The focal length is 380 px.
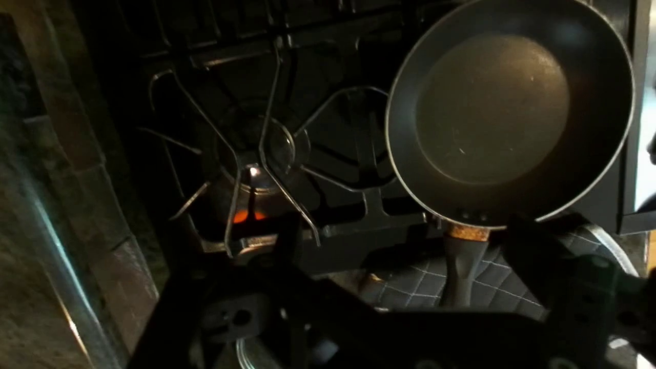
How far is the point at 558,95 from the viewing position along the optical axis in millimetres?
341

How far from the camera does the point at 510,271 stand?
44.9 cm

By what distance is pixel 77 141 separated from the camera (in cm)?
41.5

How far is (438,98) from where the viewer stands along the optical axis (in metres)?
0.349

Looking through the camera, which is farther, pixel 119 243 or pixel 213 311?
pixel 119 243

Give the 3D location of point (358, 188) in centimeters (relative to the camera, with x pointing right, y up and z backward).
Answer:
(2.8, -0.3, -38.7)

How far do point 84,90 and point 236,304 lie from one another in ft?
1.340

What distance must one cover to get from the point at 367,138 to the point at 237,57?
0.507 ft

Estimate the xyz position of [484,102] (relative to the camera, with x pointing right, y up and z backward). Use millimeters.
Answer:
(142, 77, -349)

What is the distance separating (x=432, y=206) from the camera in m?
0.349

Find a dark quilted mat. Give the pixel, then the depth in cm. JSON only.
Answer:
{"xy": [418, 282], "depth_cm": 44.4}

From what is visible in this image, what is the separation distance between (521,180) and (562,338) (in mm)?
322

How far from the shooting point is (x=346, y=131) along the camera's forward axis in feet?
1.346

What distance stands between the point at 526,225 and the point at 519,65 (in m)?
0.245

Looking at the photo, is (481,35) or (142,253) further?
(142,253)

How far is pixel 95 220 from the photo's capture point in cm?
43.8

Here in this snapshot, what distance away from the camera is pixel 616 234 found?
17.61 inches

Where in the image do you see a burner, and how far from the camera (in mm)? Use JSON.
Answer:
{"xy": [271, 152], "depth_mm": 415}

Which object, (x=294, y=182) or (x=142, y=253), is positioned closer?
(x=294, y=182)
